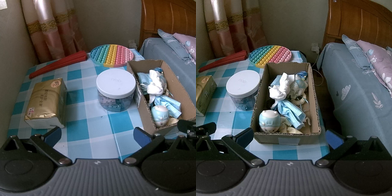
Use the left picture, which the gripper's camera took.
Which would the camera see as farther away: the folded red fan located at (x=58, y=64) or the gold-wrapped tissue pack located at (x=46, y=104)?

the folded red fan

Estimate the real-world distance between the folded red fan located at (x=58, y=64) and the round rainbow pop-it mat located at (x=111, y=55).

~23.8 centimeters

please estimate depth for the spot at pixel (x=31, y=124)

~24.6 centimeters

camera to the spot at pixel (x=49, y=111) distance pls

~23.9 centimeters

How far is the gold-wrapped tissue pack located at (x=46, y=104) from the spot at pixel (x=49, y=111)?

~2.6 centimeters

